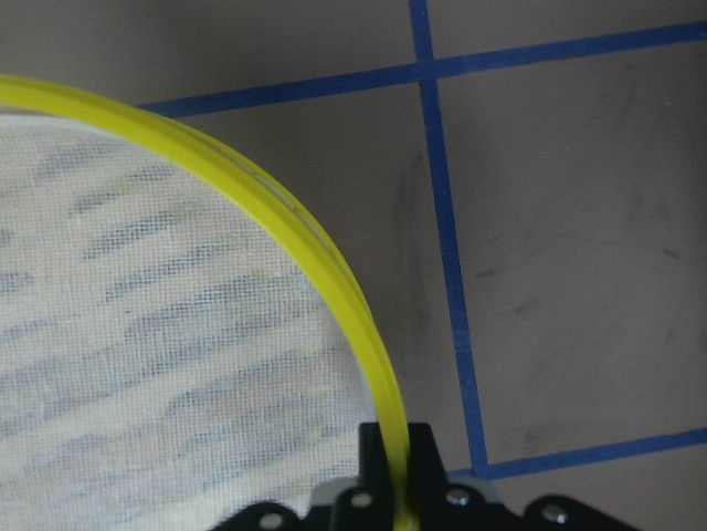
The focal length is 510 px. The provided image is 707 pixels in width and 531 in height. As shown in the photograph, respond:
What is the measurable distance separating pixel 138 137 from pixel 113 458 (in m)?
0.13

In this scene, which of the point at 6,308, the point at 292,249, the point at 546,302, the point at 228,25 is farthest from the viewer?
the point at 546,302

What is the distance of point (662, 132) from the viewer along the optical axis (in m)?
0.29

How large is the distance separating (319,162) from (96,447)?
0.18 meters

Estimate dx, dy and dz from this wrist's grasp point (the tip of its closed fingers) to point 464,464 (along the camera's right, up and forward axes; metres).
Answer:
(0.052, -0.061, 0.146)

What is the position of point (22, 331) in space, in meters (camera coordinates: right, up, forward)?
(-0.115, -0.024, 0.174)

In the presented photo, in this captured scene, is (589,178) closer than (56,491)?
No

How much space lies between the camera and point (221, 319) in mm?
175

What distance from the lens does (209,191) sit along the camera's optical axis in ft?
0.54

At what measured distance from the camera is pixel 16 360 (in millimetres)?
175

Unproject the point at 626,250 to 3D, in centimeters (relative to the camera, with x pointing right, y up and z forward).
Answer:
(15.6, 0.7, 29.9)

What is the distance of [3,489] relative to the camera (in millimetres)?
178

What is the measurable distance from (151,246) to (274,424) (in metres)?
0.07

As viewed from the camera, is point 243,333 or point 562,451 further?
point 562,451

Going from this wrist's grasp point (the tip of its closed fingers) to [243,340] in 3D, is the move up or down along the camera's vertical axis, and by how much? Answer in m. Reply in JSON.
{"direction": "up", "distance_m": 0.033}

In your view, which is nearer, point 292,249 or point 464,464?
point 292,249

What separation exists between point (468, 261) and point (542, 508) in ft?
0.65

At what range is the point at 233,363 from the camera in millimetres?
178

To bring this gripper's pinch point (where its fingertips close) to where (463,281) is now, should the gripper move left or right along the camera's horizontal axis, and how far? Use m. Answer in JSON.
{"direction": "right", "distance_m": 0.049}

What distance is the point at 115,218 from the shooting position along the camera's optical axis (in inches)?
6.57

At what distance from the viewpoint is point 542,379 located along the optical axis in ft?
0.99

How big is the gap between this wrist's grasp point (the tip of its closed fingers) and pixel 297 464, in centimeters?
3.9

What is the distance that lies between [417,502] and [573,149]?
0.24 meters

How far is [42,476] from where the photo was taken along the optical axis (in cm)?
17.8

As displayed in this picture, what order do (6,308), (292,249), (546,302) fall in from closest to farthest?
(292,249) → (6,308) → (546,302)

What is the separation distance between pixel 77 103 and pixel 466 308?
0.23 metres

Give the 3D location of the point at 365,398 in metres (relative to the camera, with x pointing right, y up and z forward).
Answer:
(0.002, -0.046, 0.172)
